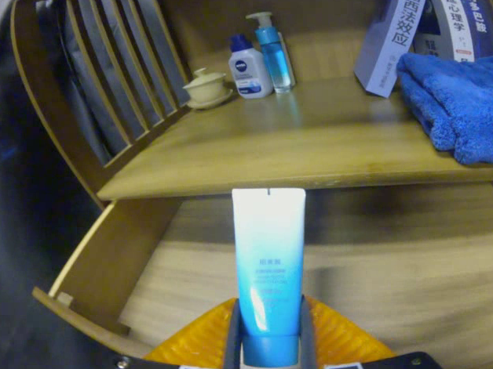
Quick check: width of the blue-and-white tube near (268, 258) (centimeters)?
3.2 centimeters.
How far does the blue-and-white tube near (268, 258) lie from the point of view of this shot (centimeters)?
12.3 centimeters.
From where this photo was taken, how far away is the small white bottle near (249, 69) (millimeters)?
353 millimeters.
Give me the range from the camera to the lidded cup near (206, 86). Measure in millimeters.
378 millimeters.
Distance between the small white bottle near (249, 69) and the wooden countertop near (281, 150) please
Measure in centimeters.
23.0 centimeters.
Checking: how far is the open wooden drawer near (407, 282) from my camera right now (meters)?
0.207 meters.
